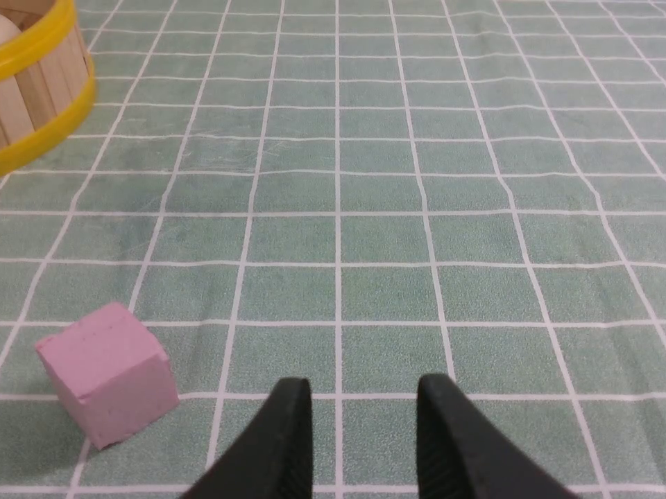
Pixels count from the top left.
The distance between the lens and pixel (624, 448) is 9.3 inches.
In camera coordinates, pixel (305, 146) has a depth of 15.5 inches.
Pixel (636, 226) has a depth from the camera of 13.1 inches.
